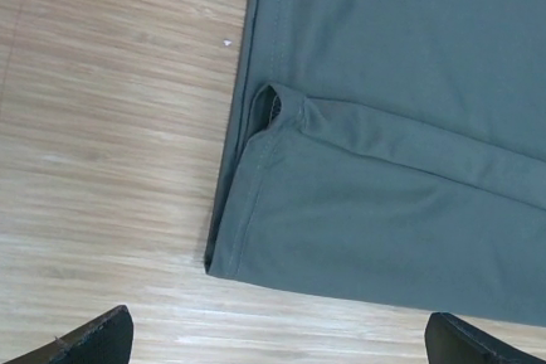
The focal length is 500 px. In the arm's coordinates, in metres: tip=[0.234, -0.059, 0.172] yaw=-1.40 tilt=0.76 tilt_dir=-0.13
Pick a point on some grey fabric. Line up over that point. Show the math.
Grey fabric: pixel (462, 135)
Spot straight below the gripper: (215, 247)
Error right in the picture ~ 0.168 m
Error up in the picture ~ 0.070 m
Picture right, in the arm's axes = (cos(yaw), sin(yaw)) = (cos(-1.40), sin(-1.40)) = (0.170, -0.985)
Picture up, in the arm's axes = (-sin(yaw), cos(yaw)) = (0.985, 0.170)
Move = error right * picture right + error up * picture up = 0.168 * (0.170, -0.985) + 0.070 * (0.985, 0.170) = (0.098, -0.154) m
Target = tip + move = (0.234, -0.059) + (0.098, -0.154) = (0.332, -0.213) m
Length of the move = sqrt(0.098**2 + (-0.154)**2) = 0.183 m
Already lined up (within 0.02 m)? 0.183 >= 0.02, so no
